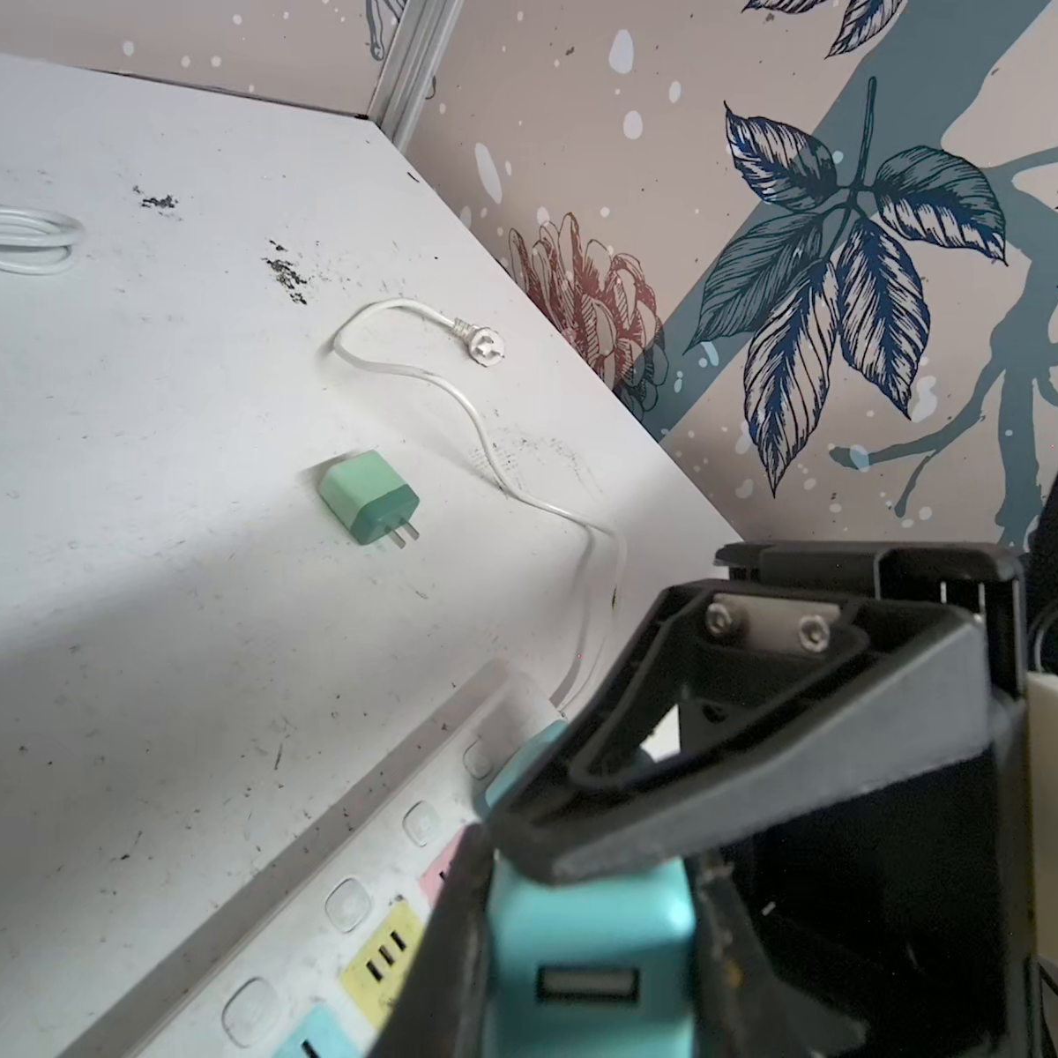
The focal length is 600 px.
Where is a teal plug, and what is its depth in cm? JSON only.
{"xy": [374, 501], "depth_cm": 36.5}
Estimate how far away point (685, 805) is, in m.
0.076
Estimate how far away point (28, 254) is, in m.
0.350
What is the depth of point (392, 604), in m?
0.363
